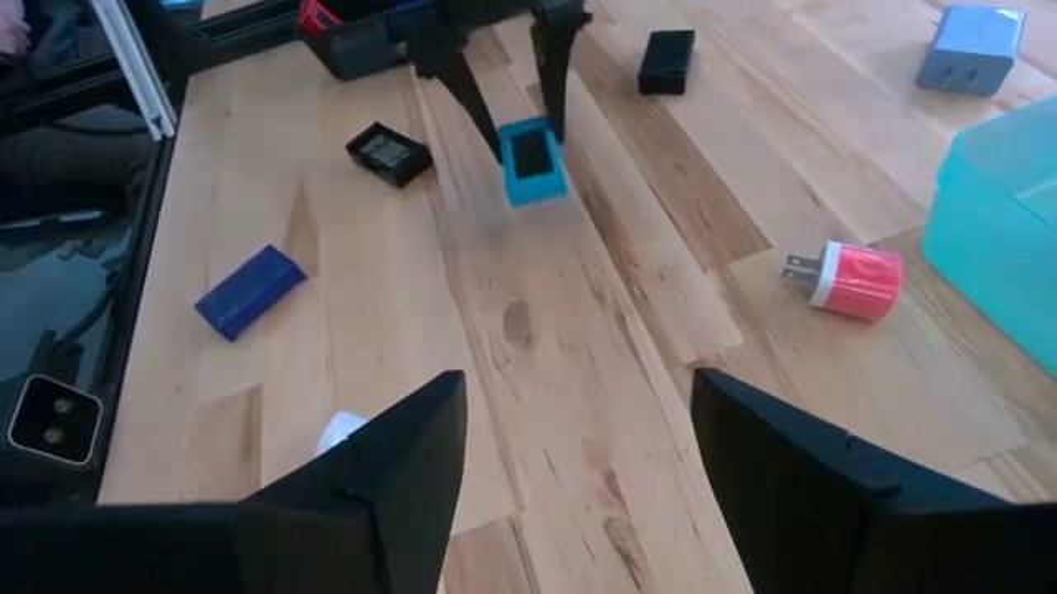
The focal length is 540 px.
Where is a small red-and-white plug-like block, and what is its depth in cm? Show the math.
Pixel: (853, 278)
Edge pixels: (835, 311), (849, 245)
Span in pixels = √((849 - 835)² + (311 - 245)²) = 67 px
Actual span ≈ 3.3 cm
Distance from the camera = focal length × actual span / span in pixels = 540 × 3.3 / 67 = 26.6 cm
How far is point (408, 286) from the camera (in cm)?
34.0
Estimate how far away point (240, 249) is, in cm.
38.8
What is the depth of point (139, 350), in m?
0.349
